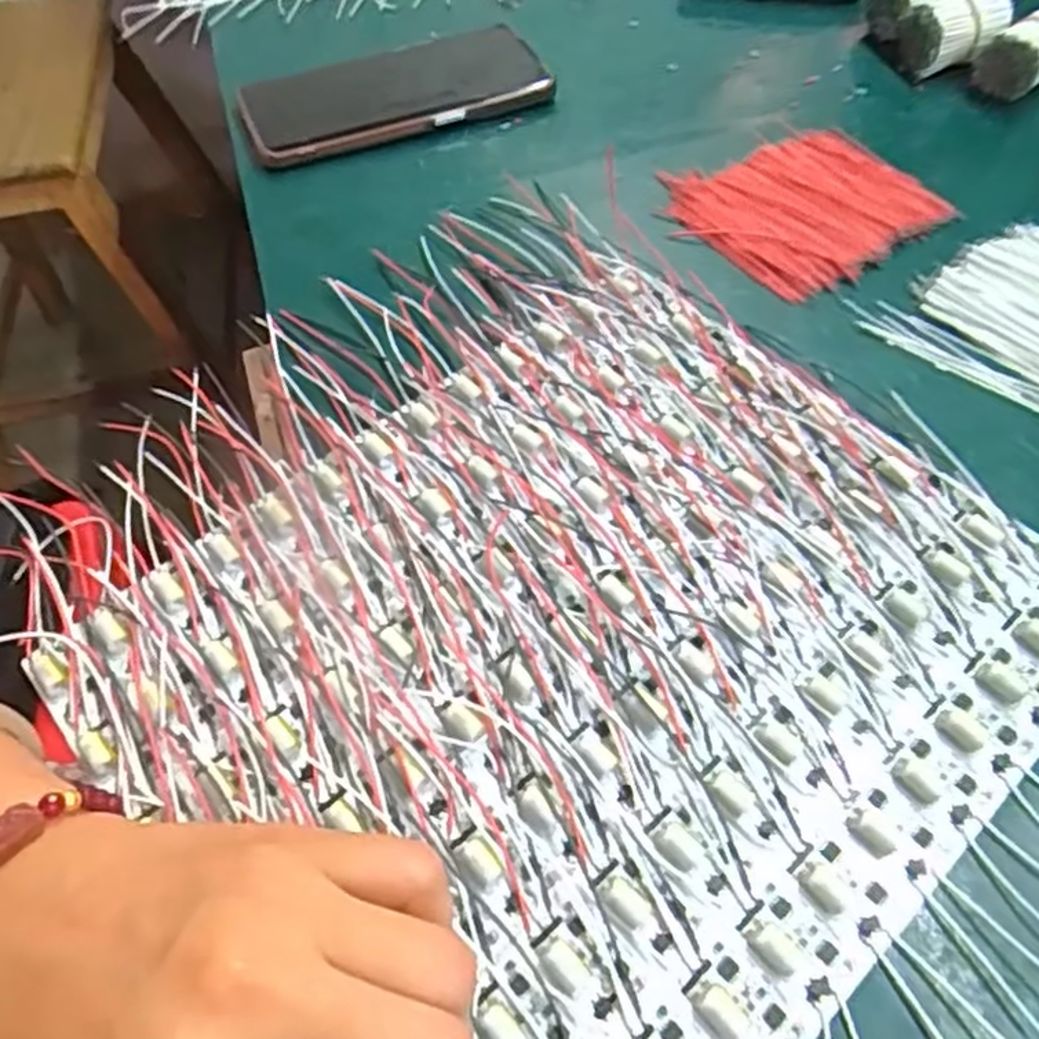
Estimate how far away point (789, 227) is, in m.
0.39
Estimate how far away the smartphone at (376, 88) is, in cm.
46.1
